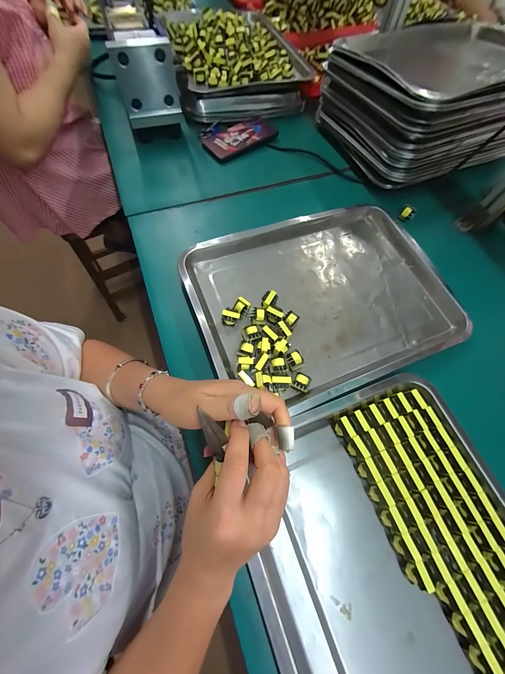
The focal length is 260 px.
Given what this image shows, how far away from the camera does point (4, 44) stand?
0.45 meters

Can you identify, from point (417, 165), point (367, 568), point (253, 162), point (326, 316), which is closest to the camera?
point (367, 568)

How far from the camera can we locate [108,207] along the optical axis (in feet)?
2.40

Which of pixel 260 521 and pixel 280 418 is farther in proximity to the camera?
pixel 280 418

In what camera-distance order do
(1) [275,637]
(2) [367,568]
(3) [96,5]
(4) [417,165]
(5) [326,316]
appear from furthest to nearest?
(3) [96,5] > (4) [417,165] > (5) [326,316] > (2) [367,568] > (1) [275,637]

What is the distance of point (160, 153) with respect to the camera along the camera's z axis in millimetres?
562

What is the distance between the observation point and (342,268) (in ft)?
1.42

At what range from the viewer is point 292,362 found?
33.5 centimetres

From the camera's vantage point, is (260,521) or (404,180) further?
(404,180)

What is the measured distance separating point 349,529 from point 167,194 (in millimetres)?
582

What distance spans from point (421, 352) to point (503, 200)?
343mm

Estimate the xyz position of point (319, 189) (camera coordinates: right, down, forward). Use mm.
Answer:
(137, -302, 525)

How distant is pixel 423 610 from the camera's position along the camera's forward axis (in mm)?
257

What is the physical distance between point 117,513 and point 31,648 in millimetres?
97

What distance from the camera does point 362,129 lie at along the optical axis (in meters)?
0.49

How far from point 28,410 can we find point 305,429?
0.27 metres

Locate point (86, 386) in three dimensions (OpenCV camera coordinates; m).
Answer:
(-0.193, 0.057, 0.297)

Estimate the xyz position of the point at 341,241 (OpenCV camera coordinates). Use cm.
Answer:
(15.8, -16.8, 45.5)

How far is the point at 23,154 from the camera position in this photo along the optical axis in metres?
0.50

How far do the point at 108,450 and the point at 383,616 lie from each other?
32.1 cm

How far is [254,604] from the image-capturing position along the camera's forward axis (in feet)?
0.81

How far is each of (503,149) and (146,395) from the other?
75.1cm

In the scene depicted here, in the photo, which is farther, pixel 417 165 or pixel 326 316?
pixel 417 165
